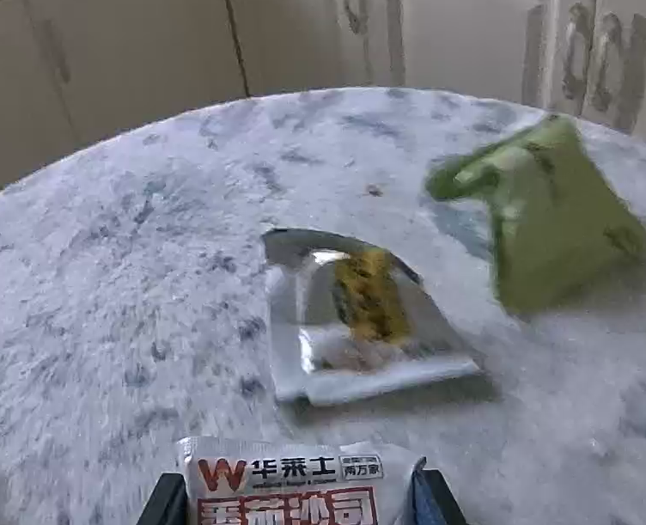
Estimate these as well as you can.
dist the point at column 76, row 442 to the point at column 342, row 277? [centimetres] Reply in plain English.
Straight-line distance, the point at column 76, row 442 to the point at column 342, row 277: 9.2 centimetres.

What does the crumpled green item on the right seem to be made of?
It seems to be made of thin, flexible plastic film.

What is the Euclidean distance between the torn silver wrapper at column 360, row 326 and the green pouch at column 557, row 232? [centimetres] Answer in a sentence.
Going straight from the torn silver wrapper at column 360, row 326 to the green pouch at column 557, row 232 covers 7.3 centimetres.

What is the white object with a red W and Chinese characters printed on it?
It is a printed packet.

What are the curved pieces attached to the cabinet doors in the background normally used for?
They are handles used for pulling the doors open and shut.

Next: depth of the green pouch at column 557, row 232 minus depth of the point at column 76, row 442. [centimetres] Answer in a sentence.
Measured from the camera, the green pouch at column 557, row 232 sits behind the point at column 76, row 442 by 2.4 centimetres.

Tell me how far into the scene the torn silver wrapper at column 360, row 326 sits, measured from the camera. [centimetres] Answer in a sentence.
The torn silver wrapper at column 360, row 326 appears at a camera distance of 14.6 centimetres.

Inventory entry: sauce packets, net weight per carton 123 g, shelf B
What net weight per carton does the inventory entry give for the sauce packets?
123 g

